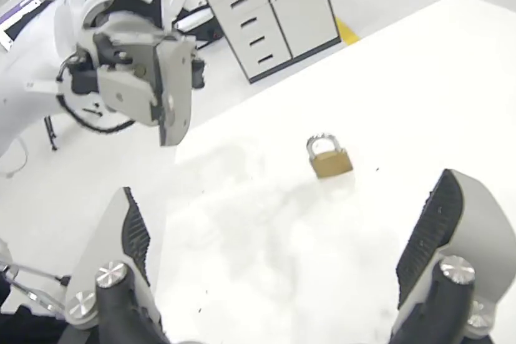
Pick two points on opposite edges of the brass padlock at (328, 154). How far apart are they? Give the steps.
Real size ≈ 4.3 cm
Edge pixels: (309, 161), (344, 149)
Size in pixels = √((344 − 309)² + (161 − 149)²) = 37 px
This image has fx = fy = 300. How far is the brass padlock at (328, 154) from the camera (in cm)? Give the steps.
Depth = focal length × real size / size in pixels = 300 × 4.3 / 37 = 34.9 cm
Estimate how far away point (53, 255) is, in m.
1.965
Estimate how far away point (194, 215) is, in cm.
44.1
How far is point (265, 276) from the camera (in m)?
0.312
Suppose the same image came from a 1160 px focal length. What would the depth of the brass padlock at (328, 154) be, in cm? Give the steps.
Depth = focal length × real size / size in pixels = 1160 × 4.3 / 37 = 134.8 cm
